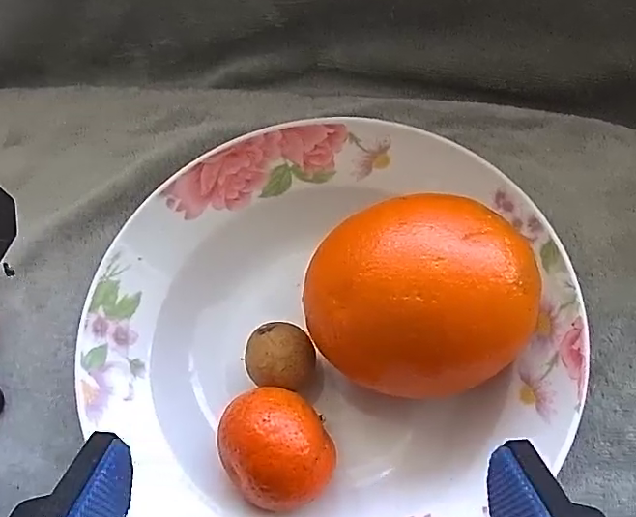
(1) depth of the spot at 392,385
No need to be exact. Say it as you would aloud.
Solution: eighteen centimetres
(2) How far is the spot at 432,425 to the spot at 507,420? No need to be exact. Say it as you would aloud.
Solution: three centimetres
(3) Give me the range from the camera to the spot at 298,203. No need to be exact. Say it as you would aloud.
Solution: twenty-four centimetres
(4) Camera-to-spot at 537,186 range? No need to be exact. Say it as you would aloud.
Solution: twenty-four centimetres
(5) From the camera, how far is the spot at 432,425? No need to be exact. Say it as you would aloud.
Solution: twenty centimetres
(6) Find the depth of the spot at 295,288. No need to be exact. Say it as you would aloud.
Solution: twenty-three centimetres
